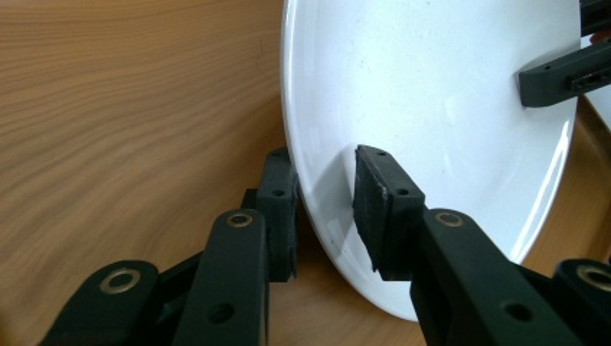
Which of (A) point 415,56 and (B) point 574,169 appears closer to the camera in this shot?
(A) point 415,56

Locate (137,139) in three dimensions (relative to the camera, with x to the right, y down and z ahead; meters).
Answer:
(-0.061, -0.012, 0.114)

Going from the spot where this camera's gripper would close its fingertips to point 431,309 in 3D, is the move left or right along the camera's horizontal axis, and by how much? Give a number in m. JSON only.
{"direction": "right", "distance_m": 0.018}

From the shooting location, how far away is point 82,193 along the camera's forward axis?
4.01 inches

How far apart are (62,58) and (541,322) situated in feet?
0.503

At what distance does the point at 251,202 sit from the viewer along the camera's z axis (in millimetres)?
89

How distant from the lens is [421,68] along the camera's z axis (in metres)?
0.137

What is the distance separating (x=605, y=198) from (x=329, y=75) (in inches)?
10.94

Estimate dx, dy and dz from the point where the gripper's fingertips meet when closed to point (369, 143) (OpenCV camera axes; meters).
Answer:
(0.014, -0.018, 0.005)

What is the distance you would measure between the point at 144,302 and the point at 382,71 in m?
0.107

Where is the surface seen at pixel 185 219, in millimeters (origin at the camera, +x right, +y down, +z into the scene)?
(-43, 17, 112)

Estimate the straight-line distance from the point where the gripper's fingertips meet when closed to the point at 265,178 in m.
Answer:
0.034

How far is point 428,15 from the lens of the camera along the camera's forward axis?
13.3 centimetres

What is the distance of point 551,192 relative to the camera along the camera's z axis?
17.5 centimetres

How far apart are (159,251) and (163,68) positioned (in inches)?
2.87

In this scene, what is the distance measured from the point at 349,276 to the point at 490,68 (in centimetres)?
14.3

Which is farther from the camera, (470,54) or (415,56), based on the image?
(470,54)

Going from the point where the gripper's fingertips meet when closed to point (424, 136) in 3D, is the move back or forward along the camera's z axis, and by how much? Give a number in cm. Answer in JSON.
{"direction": "forward", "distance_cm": 2.9}

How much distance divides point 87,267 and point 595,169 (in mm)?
346

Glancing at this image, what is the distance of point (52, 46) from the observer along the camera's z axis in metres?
0.112

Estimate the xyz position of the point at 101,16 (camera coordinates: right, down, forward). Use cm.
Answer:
(-8.0, -6.2, 12.2)

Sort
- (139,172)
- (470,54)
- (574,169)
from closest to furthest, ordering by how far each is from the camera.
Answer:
(139,172)
(470,54)
(574,169)

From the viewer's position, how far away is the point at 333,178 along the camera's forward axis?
0.099 metres

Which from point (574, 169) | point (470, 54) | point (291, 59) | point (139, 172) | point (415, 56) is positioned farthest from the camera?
point (574, 169)

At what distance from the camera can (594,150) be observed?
0.855 ft

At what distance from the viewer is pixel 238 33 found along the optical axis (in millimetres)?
147

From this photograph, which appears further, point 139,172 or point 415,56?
point 415,56
